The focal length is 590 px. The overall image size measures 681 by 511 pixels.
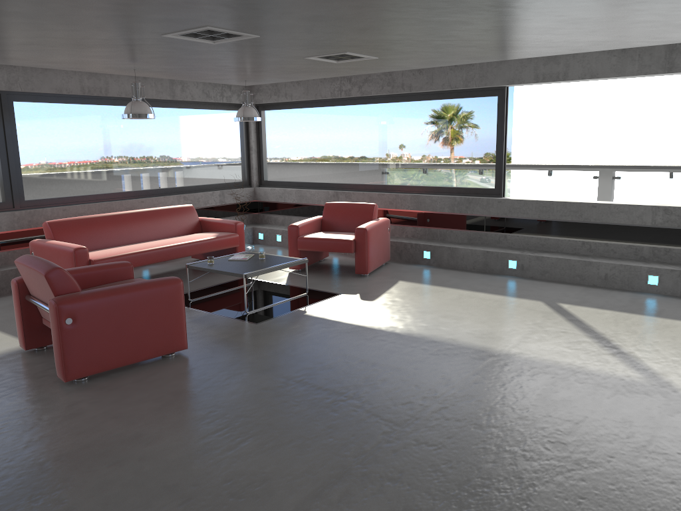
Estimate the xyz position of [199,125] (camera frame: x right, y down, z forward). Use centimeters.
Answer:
(-237, -219, 992)

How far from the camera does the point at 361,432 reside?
3648mm

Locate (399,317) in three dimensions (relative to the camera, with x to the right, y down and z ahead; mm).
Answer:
(601, 628, 6024)

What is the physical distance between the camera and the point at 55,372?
471cm

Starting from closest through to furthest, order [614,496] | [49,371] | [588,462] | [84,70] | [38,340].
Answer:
[614,496] → [588,462] → [49,371] → [38,340] → [84,70]

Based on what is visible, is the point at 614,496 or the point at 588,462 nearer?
the point at 614,496

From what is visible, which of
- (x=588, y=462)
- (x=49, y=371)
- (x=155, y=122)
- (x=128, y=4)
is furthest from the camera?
(x=155, y=122)

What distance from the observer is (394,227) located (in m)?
9.18

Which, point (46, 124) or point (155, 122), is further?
point (155, 122)

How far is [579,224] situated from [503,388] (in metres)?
3.99

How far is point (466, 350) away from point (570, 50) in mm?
3326

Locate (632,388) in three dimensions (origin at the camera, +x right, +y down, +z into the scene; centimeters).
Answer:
(209, 95, 422)

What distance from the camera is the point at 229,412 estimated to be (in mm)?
3947

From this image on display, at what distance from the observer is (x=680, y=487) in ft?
9.92

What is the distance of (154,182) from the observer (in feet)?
30.6

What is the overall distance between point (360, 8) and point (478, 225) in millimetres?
4921

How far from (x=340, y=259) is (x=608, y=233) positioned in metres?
3.74

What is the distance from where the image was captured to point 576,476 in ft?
10.3

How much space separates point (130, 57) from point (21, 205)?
2.96 meters

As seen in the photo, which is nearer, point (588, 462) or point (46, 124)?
point (588, 462)

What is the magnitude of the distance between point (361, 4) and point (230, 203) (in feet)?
22.8

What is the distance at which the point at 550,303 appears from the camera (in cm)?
641

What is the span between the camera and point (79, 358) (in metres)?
4.43
